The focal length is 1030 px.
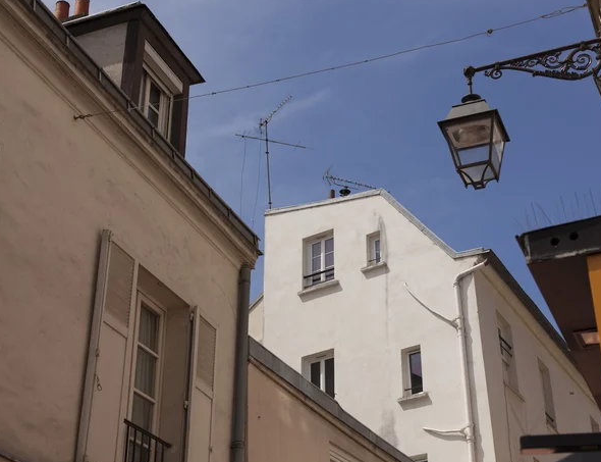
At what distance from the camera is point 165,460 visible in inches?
385

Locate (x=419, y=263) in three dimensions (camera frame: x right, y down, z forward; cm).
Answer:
(235, 65, 2039)

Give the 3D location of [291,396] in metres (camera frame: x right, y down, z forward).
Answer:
(-0.11, 2.04, 12.73)

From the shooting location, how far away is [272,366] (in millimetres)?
12360

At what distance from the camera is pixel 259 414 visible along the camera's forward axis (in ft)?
38.8

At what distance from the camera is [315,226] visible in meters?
22.1

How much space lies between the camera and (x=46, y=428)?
7.97m

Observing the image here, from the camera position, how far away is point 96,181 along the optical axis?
30.8 feet

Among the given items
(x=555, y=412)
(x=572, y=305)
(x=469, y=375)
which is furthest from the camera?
(x=555, y=412)

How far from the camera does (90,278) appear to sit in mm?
8978

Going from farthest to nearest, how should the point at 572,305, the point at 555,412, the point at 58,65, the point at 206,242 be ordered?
the point at 555,412
the point at 206,242
the point at 58,65
the point at 572,305

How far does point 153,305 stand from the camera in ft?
34.1

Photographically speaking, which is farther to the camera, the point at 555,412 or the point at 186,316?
the point at 555,412

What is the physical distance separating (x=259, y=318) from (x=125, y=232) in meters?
13.5

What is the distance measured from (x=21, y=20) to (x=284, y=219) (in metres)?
14.3

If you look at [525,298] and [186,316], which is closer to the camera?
[186,316]

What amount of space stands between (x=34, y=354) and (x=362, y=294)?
13.3 meters

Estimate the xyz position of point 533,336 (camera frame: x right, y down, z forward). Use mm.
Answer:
(5049, 2276, 22339)

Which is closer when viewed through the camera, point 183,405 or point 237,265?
point 183,405

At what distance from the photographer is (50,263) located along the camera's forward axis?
8455 mm

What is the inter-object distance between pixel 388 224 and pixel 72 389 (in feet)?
43.5

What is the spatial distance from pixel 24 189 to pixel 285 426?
5345mm

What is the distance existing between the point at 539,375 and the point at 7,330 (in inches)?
645
